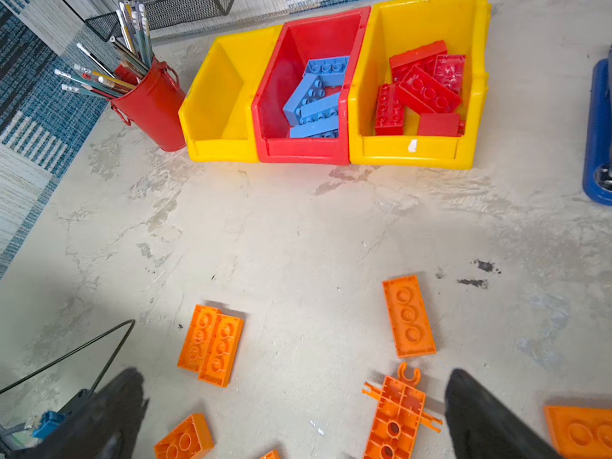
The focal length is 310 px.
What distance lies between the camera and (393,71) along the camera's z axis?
380mm

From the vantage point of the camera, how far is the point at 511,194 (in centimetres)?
30.5

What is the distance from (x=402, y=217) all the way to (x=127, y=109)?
1.339ft

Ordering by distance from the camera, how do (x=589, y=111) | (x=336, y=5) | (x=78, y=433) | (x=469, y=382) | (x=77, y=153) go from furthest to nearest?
1. (x=77, y=153)
2. (x=336, y=5)
3. (x=589, y=111)
4. (x=469, y=382)
5. (x=78, y=433)

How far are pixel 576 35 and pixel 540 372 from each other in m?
0.342

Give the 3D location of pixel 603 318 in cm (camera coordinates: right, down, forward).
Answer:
(22.6, 6.3, 24.8)

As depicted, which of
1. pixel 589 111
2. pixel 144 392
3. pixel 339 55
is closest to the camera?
pixel 589 111

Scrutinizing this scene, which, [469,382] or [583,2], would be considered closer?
[469,382]

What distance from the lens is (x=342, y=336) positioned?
30.6 centimetres

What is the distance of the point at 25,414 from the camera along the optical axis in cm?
40.0

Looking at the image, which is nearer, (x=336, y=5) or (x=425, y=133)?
(x=425, y=133)

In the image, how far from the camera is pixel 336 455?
0.271 m

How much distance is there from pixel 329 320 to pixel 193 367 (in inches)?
6.12

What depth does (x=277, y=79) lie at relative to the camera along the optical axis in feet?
1.283

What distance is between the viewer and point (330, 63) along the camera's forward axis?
43.7 cm

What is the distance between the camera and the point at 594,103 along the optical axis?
0.307 m

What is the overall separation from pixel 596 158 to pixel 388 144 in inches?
7.02

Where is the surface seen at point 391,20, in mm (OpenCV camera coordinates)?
(101, -232, 364)

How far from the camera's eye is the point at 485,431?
0.080 meters

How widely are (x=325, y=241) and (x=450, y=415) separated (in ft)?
0.852

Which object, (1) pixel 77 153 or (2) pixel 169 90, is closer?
(2) pixel 169 90

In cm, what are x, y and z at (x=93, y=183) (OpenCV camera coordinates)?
(-39.7, -8.2, 56.2)

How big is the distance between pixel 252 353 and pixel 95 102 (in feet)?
2.327
